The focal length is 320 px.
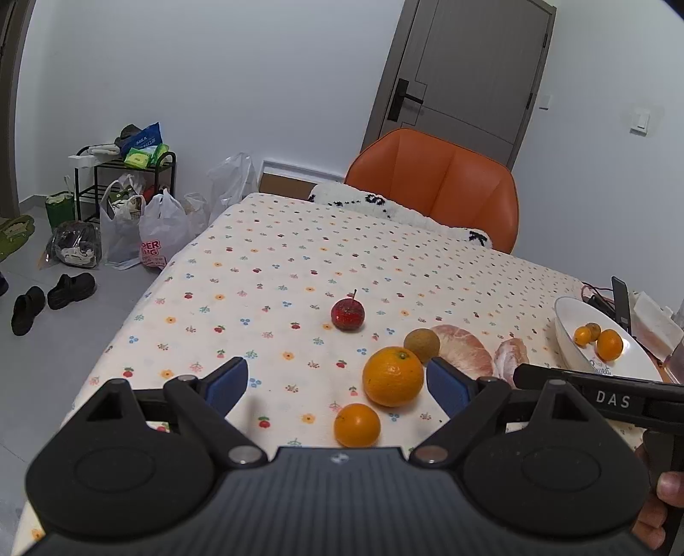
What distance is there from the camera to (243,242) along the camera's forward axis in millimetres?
329

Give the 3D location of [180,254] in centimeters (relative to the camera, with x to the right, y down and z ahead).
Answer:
(-15.5, -3.2, 28.1)

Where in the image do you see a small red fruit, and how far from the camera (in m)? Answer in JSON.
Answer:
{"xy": [347, 313], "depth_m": 0.244}

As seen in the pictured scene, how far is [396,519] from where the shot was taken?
4.2 cm

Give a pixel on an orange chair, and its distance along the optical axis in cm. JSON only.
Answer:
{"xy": [436, 184], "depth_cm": 82.7}

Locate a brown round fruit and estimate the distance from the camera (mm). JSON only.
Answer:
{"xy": [422, 344], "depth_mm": 231}

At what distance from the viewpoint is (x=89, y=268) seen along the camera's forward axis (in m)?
1.24

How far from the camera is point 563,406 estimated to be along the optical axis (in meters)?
0.08

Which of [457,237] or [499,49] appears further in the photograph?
[499,49]

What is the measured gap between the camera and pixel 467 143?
1542 millimetres

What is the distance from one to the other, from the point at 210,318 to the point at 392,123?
5.199ft

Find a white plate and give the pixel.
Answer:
[569, 325]

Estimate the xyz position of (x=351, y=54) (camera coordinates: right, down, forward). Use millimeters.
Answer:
(58, -1167, 1293)

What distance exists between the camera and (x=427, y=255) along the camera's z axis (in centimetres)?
42.8

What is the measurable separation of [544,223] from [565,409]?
156.8cm

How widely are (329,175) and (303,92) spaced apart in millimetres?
473

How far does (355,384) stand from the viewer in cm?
20.4

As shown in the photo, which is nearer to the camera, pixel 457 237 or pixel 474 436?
pixel 474 436

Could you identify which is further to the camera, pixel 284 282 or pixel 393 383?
pixel 284 282

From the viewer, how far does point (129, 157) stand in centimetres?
127.6

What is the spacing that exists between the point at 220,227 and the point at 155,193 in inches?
54.96

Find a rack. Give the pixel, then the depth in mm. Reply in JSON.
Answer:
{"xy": [132, 164], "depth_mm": 1291}
